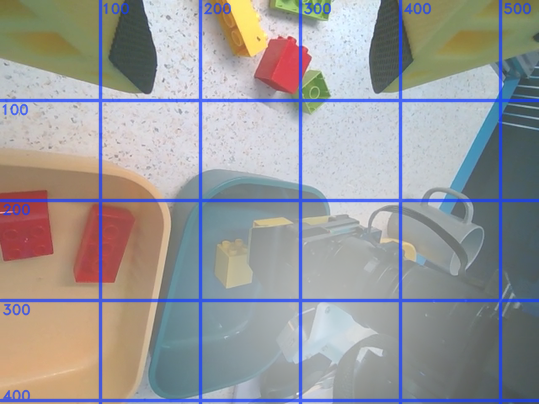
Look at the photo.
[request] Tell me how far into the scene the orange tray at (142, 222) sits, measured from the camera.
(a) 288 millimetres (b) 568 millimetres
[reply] (a)
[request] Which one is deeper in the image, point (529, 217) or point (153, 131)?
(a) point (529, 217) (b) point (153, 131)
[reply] (a)
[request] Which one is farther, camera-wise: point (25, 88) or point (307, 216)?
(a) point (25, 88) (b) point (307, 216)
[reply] (b)
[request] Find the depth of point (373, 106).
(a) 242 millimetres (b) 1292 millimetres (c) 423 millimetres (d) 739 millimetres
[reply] (c)
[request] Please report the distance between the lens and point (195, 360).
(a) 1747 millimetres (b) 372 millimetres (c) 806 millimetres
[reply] (b)
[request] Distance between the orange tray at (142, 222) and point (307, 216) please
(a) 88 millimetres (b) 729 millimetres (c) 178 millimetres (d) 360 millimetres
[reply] (c)
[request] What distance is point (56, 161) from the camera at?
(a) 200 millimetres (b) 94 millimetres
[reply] (a)
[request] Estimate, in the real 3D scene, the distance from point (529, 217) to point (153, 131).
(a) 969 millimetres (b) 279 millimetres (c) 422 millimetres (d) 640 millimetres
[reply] (d)
